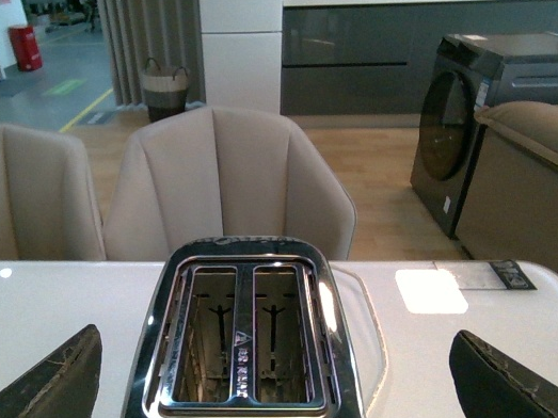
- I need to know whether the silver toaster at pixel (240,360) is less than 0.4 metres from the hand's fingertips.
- Yes
